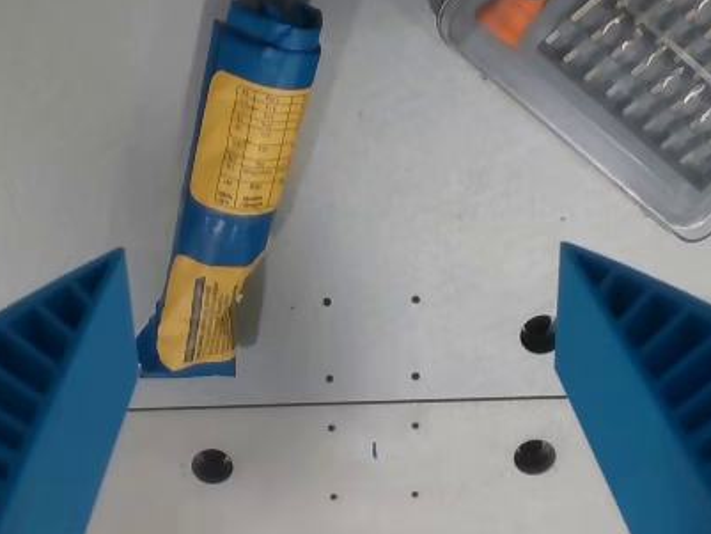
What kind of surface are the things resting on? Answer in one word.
Table
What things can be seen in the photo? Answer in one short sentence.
There is a blue package with yellow labels, a grey tray with a ridged section, and an orange item in the tray.
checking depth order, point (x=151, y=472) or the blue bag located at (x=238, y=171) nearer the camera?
the blue bag located at (x=238, y=171)
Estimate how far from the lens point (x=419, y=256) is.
42.8 cm
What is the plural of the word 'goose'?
Geese
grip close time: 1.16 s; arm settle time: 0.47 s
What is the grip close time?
1.16 s
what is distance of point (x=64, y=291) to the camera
13.5 cm
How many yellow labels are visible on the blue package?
Two labels
